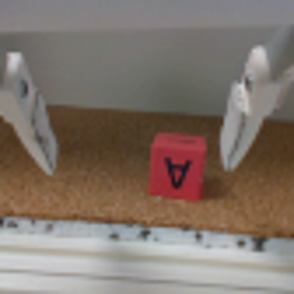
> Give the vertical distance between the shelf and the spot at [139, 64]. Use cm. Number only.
6.1
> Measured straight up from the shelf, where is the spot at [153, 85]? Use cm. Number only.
3.3
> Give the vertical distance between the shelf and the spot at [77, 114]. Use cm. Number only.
0.0
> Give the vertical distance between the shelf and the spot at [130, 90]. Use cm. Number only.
2.5
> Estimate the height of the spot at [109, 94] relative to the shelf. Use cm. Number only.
1.6
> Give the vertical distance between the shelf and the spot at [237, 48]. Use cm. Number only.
9.0
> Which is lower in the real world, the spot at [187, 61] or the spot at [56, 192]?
spot at [56, 192]
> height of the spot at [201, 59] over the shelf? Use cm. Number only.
7.4
